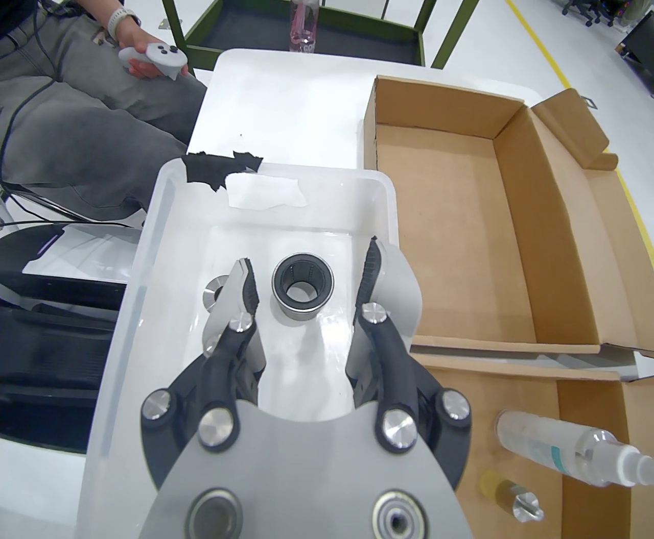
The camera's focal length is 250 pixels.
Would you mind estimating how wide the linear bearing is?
roughly 5.0 cm
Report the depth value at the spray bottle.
It's about 16.4 cm away.
